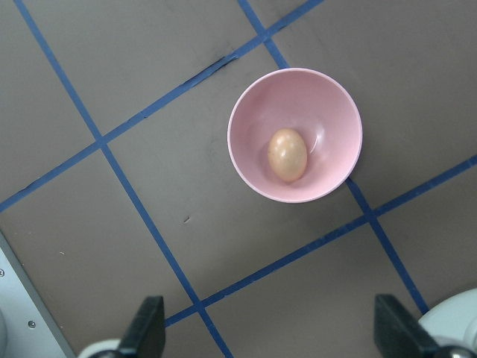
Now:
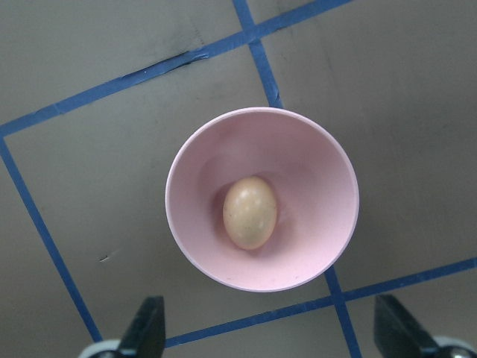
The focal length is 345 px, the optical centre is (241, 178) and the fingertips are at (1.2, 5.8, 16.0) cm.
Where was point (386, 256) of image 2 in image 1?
[398, 173]
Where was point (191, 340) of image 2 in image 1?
[262, 276]
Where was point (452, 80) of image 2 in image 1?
[409, 33]
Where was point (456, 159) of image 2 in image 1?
[430, 87]
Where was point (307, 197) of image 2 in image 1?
[326, 137]
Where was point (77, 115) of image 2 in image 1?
[156, 116]
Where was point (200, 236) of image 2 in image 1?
[256, 177]
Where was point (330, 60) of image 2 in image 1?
[321, 40]
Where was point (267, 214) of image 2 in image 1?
[300, 150]
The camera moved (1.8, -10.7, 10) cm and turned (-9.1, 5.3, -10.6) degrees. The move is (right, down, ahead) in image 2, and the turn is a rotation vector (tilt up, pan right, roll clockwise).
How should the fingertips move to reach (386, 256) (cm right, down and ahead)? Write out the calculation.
Match in image 1: (398, 173)
Lens distortion: small
Corrected for the turn = (398, 173) rotated by (9.1, -5.3, 10.6) degrees = (365, 145)
Shift in y = 145 − 256 = -111 px
Pixels from centre = 145 − 178 = -33 px
Depth = (focal length × move down − pixels from centre × move ahead) / shift = (345 × (-10.7) − (-33) × 10) / (-111) = (-3691.5 − (-330)) / (-111) = -3361.5 / (-111) = 30.3 cm
Right of the camera = (x − centre x) × depth / focal length = (386 − 241) × 30.3 / 345 = 12.7 cm
Down from the camera = (y − centre y) × depth / focal length = (256 − 178) × 30.3 / 345 = 6.9 cm
Offset = (right, down, depth) − fingertips = (12.7, 6.9, 30.3) − (1.2, 5.8, 16.0) = (11.5, 1.1, 14.3) cm
Is that point where the fingertips would close? no
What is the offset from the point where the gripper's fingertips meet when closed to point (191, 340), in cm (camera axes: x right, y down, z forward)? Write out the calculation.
Match in image 1: (262, 276)
Lens distortion: small
Corrected for the turn = (262, 276) rotated by (9.1, -5.3, 10.6) degrees = (217, 218)
Shift in y = 218 − 340 = -122 px
Pixels from centre = 218 − 178 = 40 px
Depth = (focal length × move down − pixels from centre × move ahead) / shift = (345 × (-10.7) − 40 × 10) / (-122) = (-3691.5 − 400) / (-122) = -4091.5 / (-122) = 33.5 cm
Right of the camera = (x − centre x) × depth / focal length = (191 − 241) × 33.5 / 345 = -4.9 cm
Down from the camera = (y − centre y) × depth / focal length = (340 − 178) × 33.5 / 345 = 15.7 cm
Offset = (right, down, depth) − fingertips = (-4.9, 15.7, 33.5) − (1.2, 5.8, 16.0) = (-6.1, 9.9, 17.5) cm
Is that point where the fingertips would close? no
